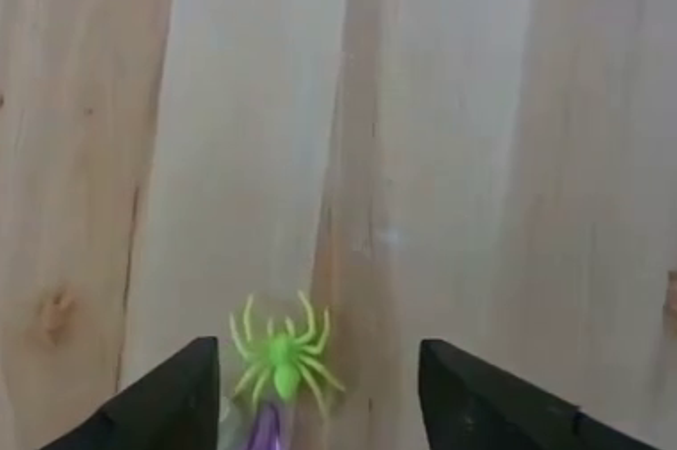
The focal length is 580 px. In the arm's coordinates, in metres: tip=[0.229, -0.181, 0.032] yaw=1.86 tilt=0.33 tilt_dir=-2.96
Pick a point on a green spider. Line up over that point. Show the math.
Green spider: pixel (282, 356)
Where the gripper would land: (304, 336)
Offset right in the image ≈ -0.006 m
Offset up in the image ≈ -0.006 m
Image right, in the arm's axes = (cos(yaw), sin(yaw)) = (cos(1.86), sin(1.86)) = (-0.285, 0.958)
Image up, in the arm's axes = (-sin(yaw), cos(yaw)) = (-0.958, -0.285)
Move = offset right × image right + offset up × image up = -0.006 × (-0.285, 0.958) + (-0.006) × (-0.958, -0.285) = (0.007, -0.004) m
Goal = tip + move = (0.229, -0.181) + (0.007, -0.004) = (0.236, -0.185) m
Distance to move = √(0.007² + (-0.004)²) = 0.008 m
Lined up to begin with (within 0.02 m)? 0.008 < 0.02, so yes
